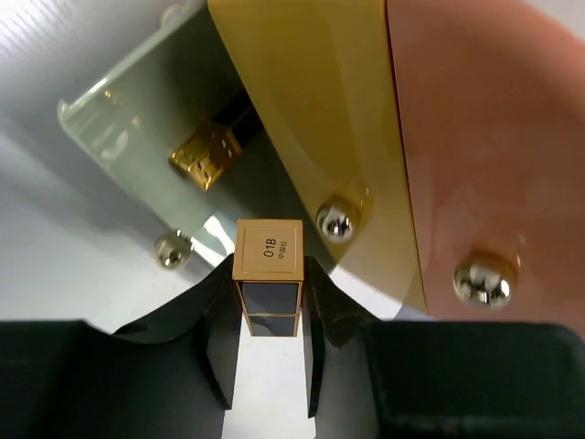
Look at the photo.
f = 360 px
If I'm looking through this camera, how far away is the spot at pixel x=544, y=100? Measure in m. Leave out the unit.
0.083
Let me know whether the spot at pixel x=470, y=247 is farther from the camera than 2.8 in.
Yes.
